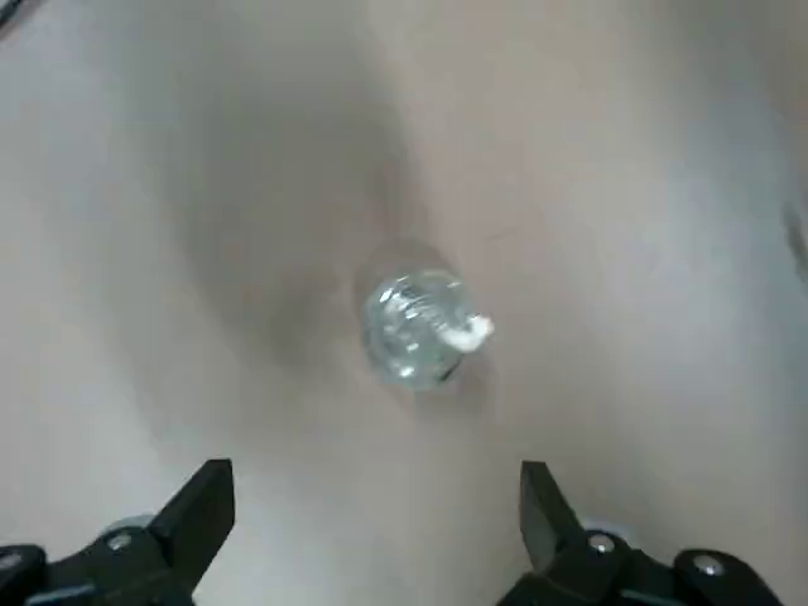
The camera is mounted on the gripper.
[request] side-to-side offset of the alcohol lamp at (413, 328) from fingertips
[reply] Probably 1.0 cm to the right.
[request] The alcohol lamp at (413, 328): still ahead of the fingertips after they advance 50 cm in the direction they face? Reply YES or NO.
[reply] NO
